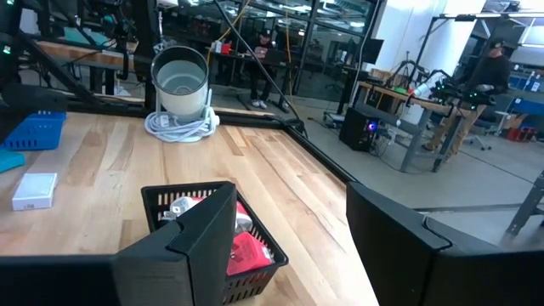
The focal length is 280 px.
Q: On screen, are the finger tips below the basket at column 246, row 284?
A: no
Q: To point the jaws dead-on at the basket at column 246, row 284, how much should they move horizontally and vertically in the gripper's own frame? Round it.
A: left: 3 cm / down: 15 cm
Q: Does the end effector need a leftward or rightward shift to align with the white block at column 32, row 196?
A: left
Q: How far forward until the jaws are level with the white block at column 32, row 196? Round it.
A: 19 cm
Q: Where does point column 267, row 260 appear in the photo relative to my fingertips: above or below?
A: below
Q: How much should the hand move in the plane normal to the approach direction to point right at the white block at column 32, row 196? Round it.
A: left: 29 cm / down: 11 cm
